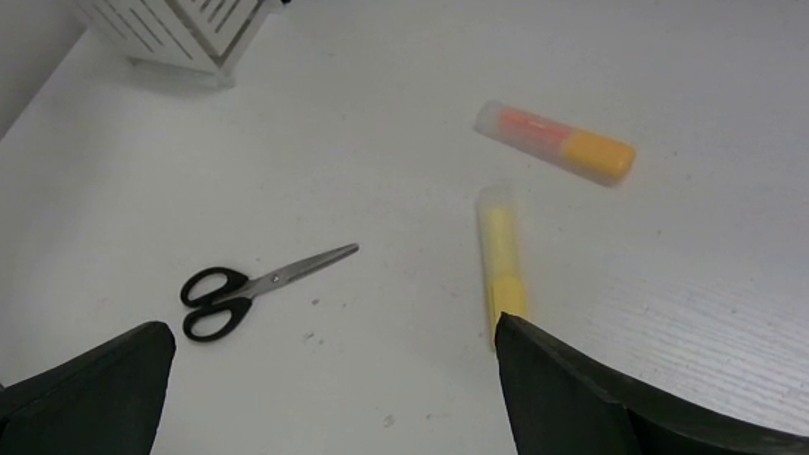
If the arm was aimed at the orange marker at [600, 157] but stopped at the scissors, on which side of its target did it miss, left or right?
left
A robot computes the horizontal offset from the scissors to the orange marker at [600, 157] in image pixels, with x increasing rightward. Is that offset positive or negative?
positive
If the photo were a map with north at the top, would the orange marker at [600, 157] be north of the scissors?
yes
